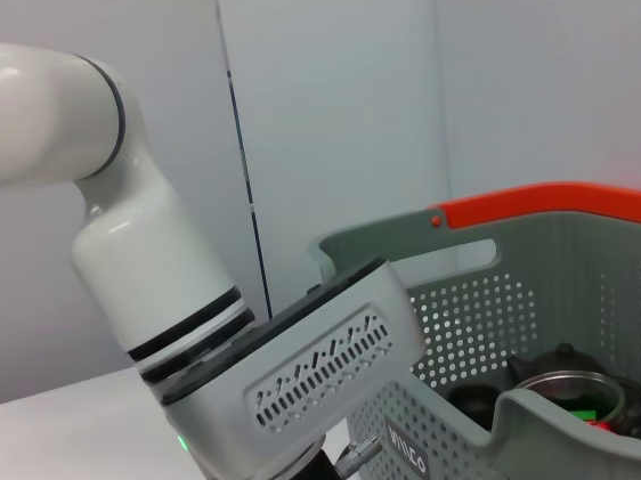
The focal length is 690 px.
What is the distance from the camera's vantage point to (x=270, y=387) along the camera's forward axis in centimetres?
26.5

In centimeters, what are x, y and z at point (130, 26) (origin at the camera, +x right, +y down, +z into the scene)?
(-22.7, -25.6, 83.9)

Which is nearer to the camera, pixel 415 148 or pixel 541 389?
pixel 541 389

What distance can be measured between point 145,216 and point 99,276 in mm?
32

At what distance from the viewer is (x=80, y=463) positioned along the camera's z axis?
0.642m

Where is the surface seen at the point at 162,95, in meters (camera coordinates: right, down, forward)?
(-0.197, -0.181, 0.870)

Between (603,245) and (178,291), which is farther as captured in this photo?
(603,245)

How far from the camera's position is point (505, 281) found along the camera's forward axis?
60.5 centimetres

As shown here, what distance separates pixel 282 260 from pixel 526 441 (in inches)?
28.17

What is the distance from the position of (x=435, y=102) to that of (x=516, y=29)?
20.5 centimetres

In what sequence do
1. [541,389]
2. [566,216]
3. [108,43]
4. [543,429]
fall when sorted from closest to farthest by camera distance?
[543,429]
[541,389]
[566,216]
[108,43]

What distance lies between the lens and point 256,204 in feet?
3.122

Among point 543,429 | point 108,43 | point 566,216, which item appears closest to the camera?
point 543,429

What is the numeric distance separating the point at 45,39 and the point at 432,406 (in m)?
0.678

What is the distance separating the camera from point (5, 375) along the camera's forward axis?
88.6 cm

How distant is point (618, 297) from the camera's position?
22.65 inches

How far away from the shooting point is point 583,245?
1.935 ft

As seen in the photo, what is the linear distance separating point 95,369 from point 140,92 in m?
0.366

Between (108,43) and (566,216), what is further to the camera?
(108,43)

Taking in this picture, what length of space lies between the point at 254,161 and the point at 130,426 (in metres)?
0.390

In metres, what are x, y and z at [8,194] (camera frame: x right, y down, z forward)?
(-0.371, -0.054, 0.838)

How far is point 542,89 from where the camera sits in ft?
2.290

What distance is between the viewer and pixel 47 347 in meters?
0.894
